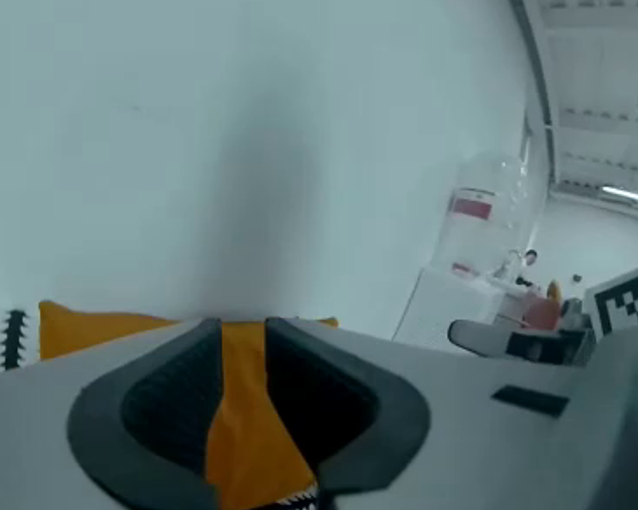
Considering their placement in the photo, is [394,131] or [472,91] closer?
[394,131]

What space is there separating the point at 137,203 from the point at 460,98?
3.399ft

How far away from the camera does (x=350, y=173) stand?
0.578 m

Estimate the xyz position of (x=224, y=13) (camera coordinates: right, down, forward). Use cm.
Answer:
(-12.3, -36.6, 27.6)

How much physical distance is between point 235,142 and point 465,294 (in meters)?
0.854

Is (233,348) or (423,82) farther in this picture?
(423,82)

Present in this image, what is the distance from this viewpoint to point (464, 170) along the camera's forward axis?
0.917 m

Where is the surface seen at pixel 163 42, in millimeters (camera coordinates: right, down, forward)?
(-202, -291, 243)

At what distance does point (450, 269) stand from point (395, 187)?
1.309 ft

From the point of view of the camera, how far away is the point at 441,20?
0.632m

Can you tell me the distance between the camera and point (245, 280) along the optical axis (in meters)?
0.500

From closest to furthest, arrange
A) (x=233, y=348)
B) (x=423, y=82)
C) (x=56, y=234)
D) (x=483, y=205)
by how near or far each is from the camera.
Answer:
(x=56, y=234) < (x=233, y=348) < (x=423, y=82) < (x=483, y=205)

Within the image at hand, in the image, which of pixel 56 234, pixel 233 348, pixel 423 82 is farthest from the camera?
pixel 423 82

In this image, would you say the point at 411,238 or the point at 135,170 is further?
the point at 411,238

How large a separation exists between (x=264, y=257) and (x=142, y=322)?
0.250m

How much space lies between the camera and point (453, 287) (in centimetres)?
90.7

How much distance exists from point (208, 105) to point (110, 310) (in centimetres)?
36.8

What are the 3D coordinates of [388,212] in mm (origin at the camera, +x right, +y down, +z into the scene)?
(191, -110, 725)

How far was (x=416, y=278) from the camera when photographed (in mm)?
988

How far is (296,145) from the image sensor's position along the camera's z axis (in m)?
0.459

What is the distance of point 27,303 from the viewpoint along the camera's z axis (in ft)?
0.815

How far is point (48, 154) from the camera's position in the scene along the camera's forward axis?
0.677 feet

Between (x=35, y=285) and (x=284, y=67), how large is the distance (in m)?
0.543
